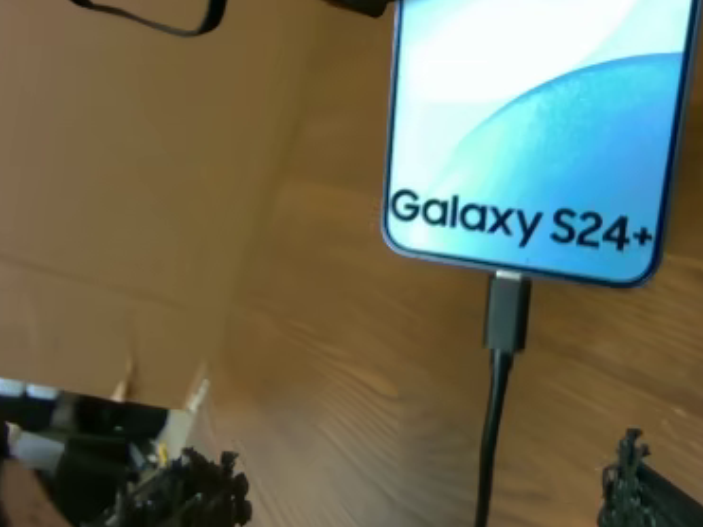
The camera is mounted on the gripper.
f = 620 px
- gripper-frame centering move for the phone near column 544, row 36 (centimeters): right by 2.9, up by 5.9
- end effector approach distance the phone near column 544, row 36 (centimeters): 8.8
